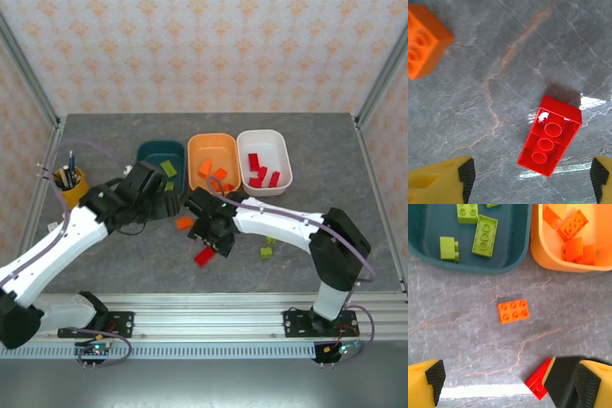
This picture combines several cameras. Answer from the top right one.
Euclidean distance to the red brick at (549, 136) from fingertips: 1.5 in
